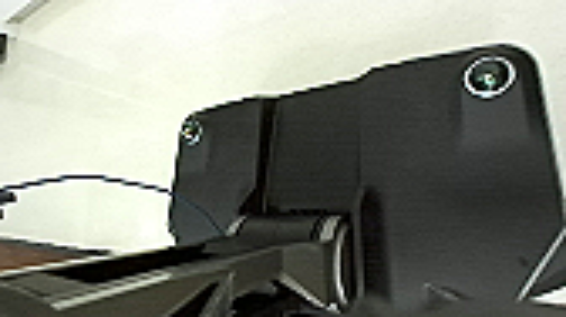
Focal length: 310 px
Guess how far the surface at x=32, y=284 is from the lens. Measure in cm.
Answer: Depth: 19.4 cm.
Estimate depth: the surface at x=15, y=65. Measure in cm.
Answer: Looks like 145.1 cm.
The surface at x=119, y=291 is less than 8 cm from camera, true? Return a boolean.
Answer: False
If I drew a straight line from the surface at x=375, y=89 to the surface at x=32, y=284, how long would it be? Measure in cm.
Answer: Just about 45.3 cm.
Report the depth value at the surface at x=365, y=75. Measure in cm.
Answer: The depth is 48.6 cm.
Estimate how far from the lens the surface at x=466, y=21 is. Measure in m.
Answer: The depth is 0.684 m.
